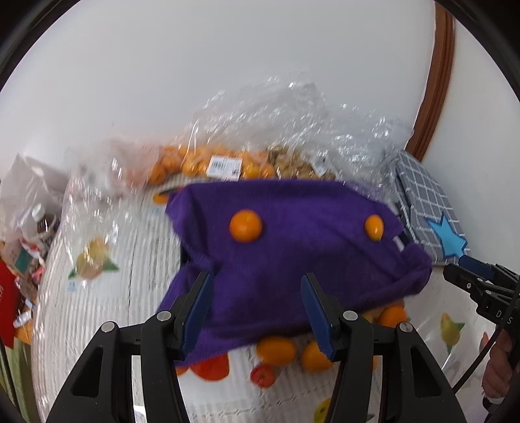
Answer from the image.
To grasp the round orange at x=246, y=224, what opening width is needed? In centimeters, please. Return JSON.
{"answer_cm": 4.1}
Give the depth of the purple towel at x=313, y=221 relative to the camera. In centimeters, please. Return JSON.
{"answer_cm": 29.1}
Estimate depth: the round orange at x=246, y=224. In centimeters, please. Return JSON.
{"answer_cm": 23.5}
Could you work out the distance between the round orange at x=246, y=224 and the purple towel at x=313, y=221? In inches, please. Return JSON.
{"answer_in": 4.4}
